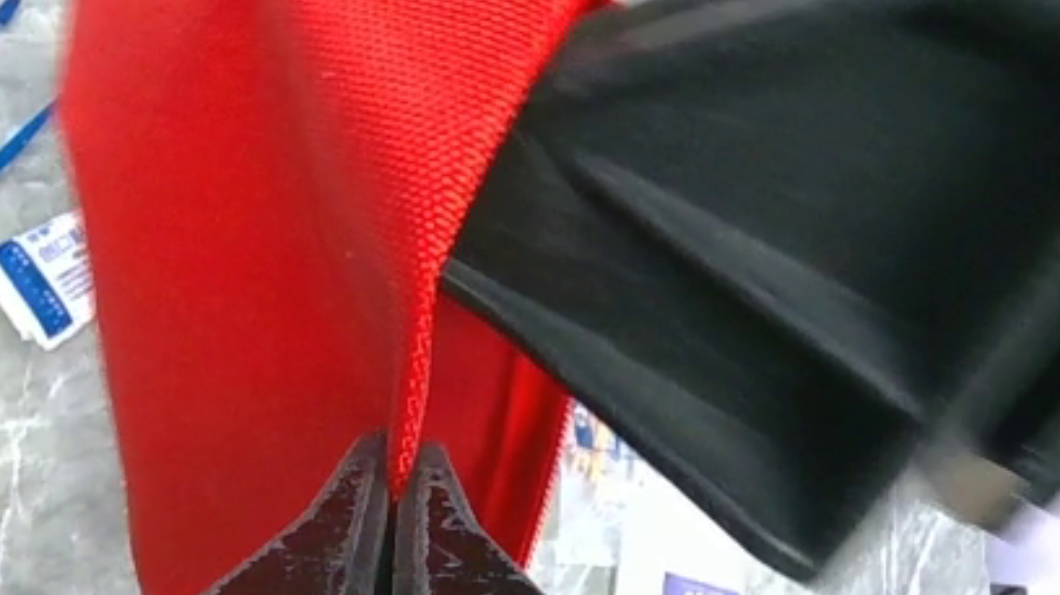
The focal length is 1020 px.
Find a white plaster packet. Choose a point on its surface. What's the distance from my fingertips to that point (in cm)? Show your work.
Where the fingertips would meet: at (405, 460), depth ≈ 14.9 cm
White plaster packet: at (37, 274), depth ≈ 28.7 cm
Ahead = object depth - fingertip depth = 28.7 - 14.9 = 13.8 cm
Right of the fingertips ≈ -11.0 cm
Down from the fingertips ≈ -3.6 cm
Total distance = √(ahead² + right² + down²) = √(13.8² + (-11.0)² + (-3.6)²) = 18.0 cm
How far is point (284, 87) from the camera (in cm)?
15.0
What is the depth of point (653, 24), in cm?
11.6
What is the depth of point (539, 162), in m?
0.12
